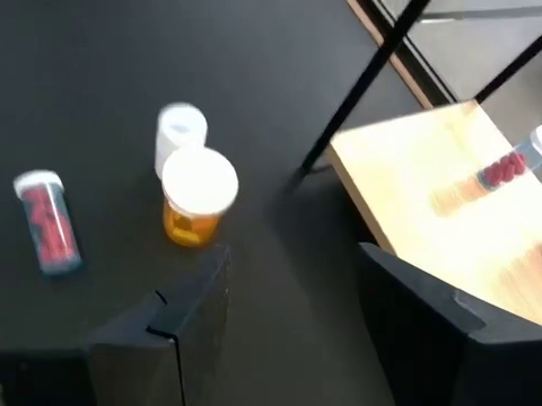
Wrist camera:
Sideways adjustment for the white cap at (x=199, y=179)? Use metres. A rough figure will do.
0.05 meters to the left
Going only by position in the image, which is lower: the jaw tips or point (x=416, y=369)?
point (x=416, y=369)
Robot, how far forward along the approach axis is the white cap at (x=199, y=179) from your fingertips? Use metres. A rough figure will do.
0.11 meters
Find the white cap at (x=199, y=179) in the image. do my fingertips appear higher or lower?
lower
